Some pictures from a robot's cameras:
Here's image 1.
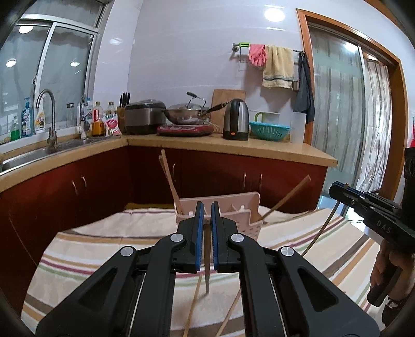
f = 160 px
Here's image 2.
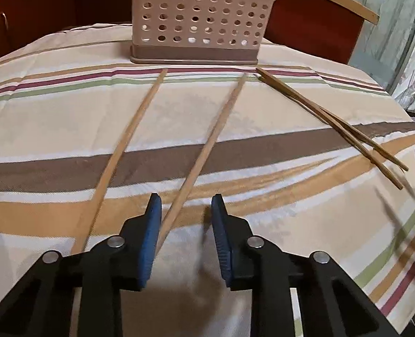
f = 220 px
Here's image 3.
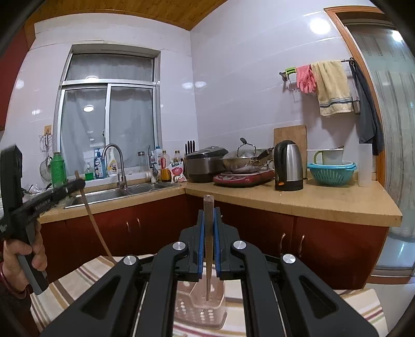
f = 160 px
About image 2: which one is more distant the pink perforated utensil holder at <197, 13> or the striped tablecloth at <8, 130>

The pink perforated utensil holder is further.

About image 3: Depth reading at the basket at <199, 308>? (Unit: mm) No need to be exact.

Estimated at 223 mm.

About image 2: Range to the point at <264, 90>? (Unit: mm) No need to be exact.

243 mm, roughly.

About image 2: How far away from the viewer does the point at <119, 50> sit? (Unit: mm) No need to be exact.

It's 257 mm away.

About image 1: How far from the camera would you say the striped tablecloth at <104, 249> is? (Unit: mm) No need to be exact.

302 mm, roughly.

